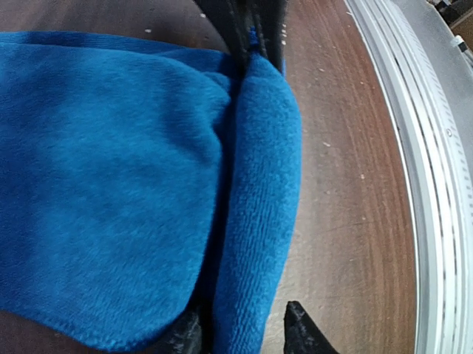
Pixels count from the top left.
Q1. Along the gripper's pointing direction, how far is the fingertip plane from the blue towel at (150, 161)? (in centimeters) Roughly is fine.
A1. roughly 2 centimeters

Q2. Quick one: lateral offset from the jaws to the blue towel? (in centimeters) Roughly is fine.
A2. left 4 centimeters

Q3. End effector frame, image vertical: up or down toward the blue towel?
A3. up

